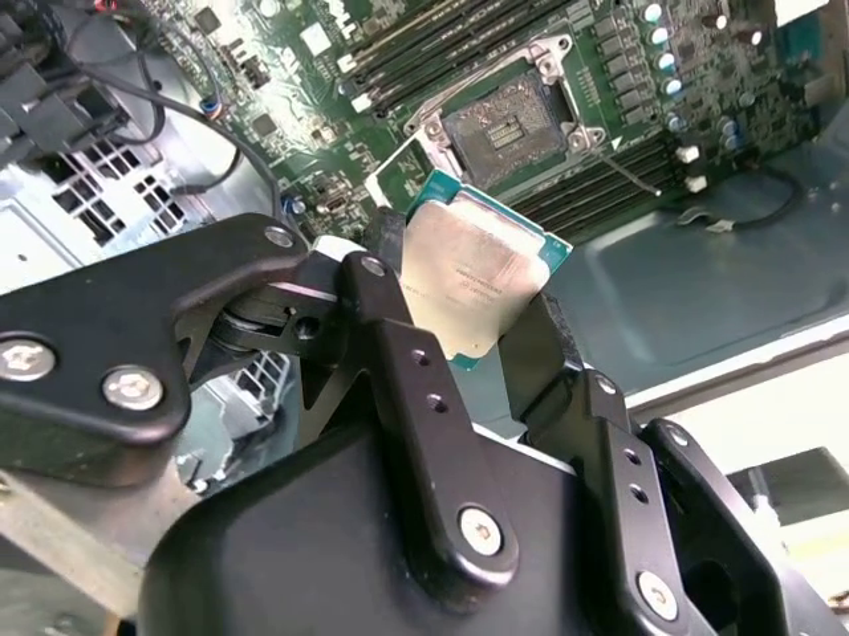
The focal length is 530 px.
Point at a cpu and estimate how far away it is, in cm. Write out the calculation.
Position in the image: (476, 284)
Edge pixels: (403, 237), (521, 308)
Size in the image = √((521 − 403)² + (308 − 237)²) = 138 px
Actual size ≈ 4.0 cm
Depth = focal length × actual size / size in the image = 530 × 4.0 / 138 = 15.4 cm
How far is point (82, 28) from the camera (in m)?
0.27
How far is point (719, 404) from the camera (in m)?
0.23
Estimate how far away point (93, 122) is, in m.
0.24
